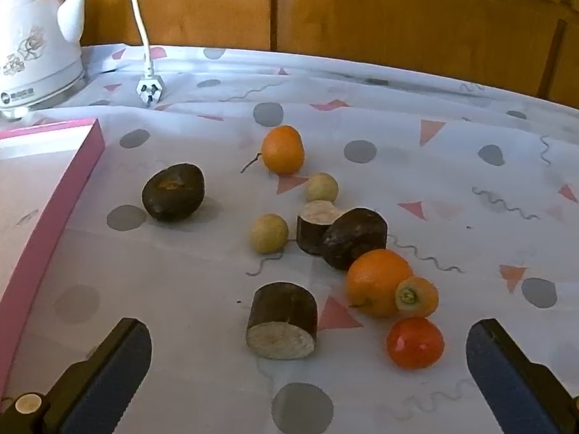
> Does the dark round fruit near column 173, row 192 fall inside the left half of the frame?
yes
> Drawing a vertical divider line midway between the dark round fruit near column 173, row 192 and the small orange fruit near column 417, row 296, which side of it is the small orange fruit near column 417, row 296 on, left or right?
right
